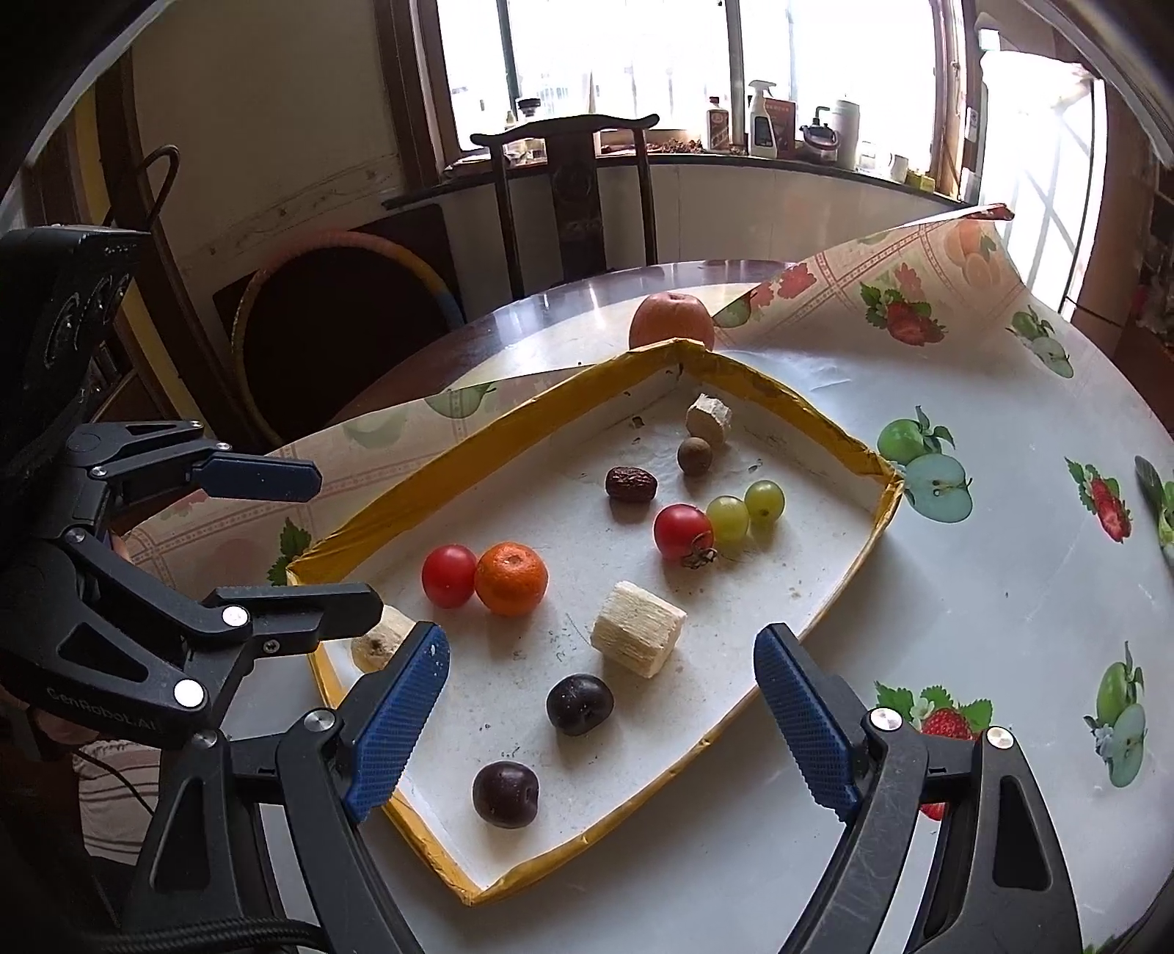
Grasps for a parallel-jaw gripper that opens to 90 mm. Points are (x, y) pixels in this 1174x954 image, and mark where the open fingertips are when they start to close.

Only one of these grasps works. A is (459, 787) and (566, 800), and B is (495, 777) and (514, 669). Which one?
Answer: A

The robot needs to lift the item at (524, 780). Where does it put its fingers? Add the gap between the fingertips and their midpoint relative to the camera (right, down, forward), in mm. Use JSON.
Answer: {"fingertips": [[499, 851], [524, 741]], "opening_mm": 51, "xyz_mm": [-36, 121, 156]}

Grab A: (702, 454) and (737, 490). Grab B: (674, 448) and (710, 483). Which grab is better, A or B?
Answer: B

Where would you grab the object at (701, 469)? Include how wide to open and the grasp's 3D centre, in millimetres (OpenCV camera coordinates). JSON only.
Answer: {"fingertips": [[648, 455], [740, 474]], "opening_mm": 59, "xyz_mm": [59, -25, 274]}

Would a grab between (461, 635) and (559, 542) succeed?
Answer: Yes

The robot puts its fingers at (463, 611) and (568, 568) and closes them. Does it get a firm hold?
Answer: Yes

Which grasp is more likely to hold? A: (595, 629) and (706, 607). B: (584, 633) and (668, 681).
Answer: B

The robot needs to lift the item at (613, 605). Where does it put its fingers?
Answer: [[587, 611], [689, 667]]

